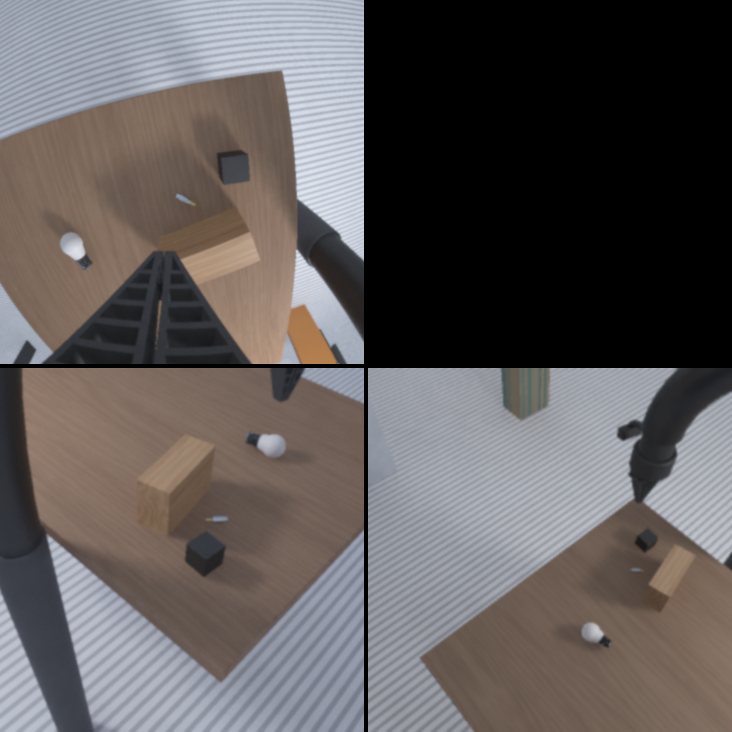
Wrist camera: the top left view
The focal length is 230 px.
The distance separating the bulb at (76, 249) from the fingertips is 11.8 in.
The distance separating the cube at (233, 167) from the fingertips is 8.4 in.
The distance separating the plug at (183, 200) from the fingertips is 9.1 in.
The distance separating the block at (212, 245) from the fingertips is 7.4 in.
